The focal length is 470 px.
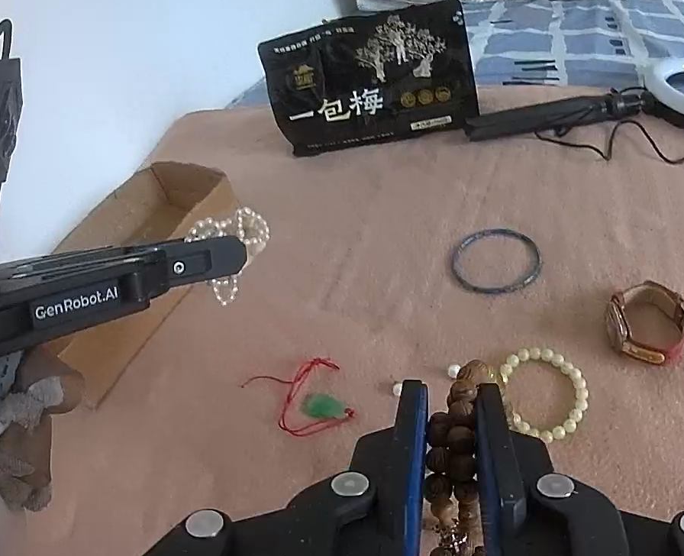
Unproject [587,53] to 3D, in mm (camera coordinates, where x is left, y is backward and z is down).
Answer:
(-383, -625, -371)

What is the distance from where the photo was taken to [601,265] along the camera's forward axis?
1.018ft

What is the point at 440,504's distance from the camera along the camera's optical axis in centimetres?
10.0

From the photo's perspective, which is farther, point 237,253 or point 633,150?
point 633,150

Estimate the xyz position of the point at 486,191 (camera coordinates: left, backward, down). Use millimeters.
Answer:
(-132, -415, -81)

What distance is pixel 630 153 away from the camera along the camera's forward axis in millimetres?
395

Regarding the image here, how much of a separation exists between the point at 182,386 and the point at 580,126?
474mm

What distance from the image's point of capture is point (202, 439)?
12.41 inches

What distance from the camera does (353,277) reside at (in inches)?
15.09

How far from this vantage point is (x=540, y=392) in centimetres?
26.0

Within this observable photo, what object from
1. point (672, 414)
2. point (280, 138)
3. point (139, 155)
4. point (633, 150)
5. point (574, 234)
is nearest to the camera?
point (672, 414)

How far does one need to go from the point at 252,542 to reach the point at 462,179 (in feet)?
1.363

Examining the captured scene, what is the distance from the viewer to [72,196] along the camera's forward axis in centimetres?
60.9

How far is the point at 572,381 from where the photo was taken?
0.839ft

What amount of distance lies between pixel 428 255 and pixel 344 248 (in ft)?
0.257

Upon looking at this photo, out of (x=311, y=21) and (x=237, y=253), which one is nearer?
(x=237, y=253)

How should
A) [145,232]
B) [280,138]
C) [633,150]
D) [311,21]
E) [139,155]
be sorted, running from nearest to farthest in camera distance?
1. [633,150]
2. [145,232]
3. [280,138]
4. [139,155]
5. [311,21]

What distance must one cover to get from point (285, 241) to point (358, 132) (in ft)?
0.564

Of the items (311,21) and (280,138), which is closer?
(280,138)

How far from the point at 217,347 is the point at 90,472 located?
15.8cm

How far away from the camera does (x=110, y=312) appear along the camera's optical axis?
149 millimetres

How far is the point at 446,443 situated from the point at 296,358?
0.242 m

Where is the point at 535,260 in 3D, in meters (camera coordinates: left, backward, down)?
(-0.147, -0.336, -0.014)
